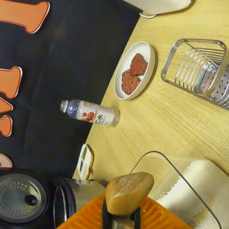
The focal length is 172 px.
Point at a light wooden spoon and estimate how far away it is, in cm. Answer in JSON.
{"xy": [128, 192], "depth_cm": 9.7}
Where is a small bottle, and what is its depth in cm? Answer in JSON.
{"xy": [91, 112], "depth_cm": 50.6}
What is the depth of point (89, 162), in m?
0.696
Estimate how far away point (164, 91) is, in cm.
39.2
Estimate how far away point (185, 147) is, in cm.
29.5
